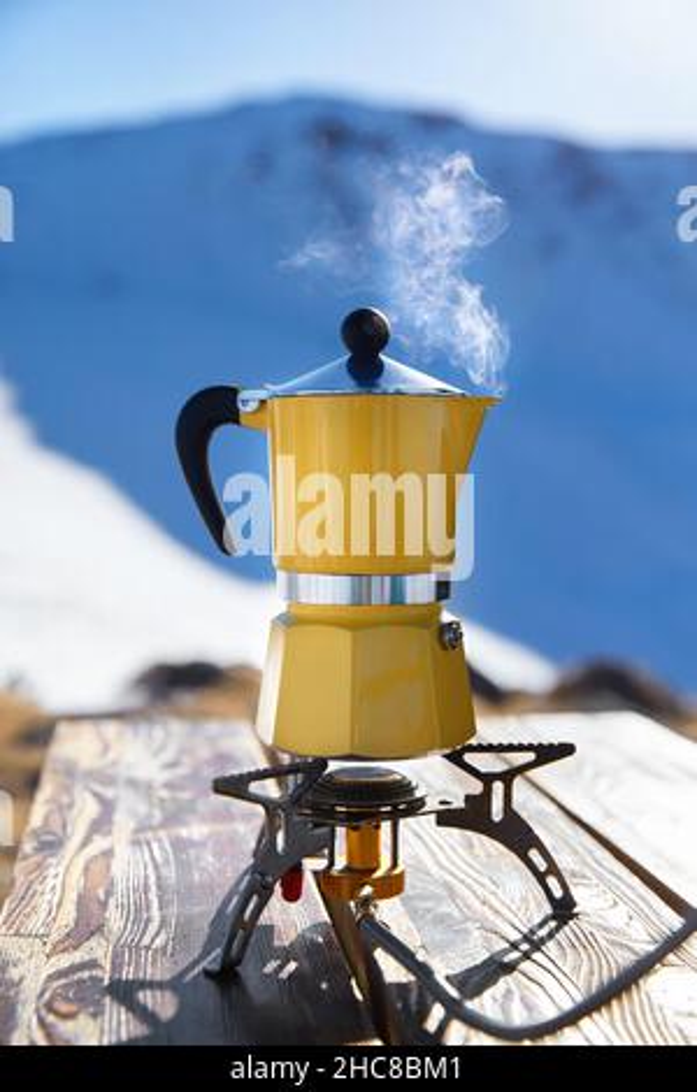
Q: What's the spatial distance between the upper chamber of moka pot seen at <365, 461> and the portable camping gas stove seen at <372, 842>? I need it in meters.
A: ~0.152 meters
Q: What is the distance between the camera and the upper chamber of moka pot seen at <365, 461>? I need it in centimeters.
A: ~70.4 centimeters
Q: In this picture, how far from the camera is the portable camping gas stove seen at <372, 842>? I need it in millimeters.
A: ~735 millimeters
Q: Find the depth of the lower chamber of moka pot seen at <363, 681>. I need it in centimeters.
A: ~71.0 centimeters
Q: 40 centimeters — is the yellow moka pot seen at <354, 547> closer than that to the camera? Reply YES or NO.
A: NO
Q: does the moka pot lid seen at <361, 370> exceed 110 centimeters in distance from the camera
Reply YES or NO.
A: NO
